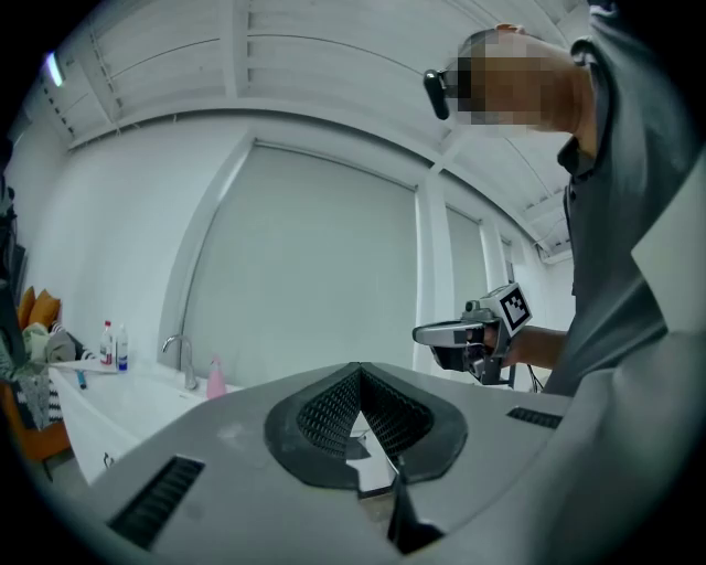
Query: From where this photo was taken, how far away is the spot at (338,342)? Roughly is fine.
Result: 39 inches
Query: depth of the spot at (425,226)
Roughly is fine.
Result: 51 inches
Query: Please tell me whether the spot at (253,364) or the spot at (290,211) is farther from the camera.
Result: The spot at (290,211)
Query: the depth at the spot at (302,257)? Roughly is fine.
Result: 40 inches
Query: For this image, determine the depth of the spot at (280,147). Roughly is fine.
Result: 43 inches
Query: How far is the spot at (481,256) from where the picture was taken? Roughly is fine.
Result: 64 inches
Query: What's the as-the-crow-flies distance from the spot at (302,257) to the spot at (481,256)? Roughly is fine.
Result: 74 inches
